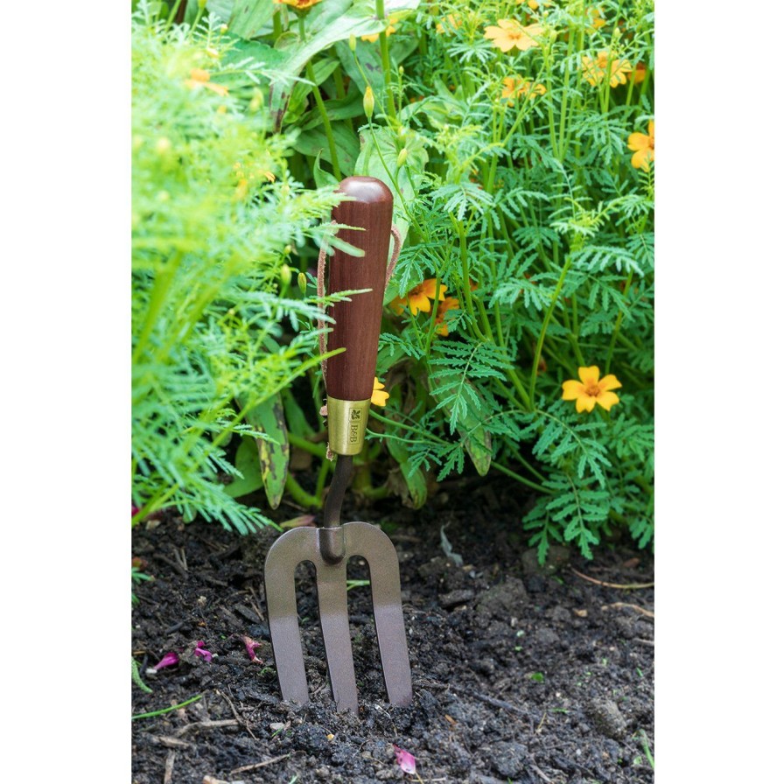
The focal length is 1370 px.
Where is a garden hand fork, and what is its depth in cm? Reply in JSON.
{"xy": [343, 444], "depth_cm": 72.1}
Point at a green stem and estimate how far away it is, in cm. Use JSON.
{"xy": [546, 324], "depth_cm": 80.7}
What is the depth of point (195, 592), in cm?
83.1
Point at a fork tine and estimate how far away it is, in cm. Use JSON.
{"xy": [385, 606], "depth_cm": 76.6}
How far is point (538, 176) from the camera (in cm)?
83.2
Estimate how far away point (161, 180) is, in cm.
54.5
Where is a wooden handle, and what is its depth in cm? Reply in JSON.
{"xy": [358, 276], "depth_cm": 68.6}
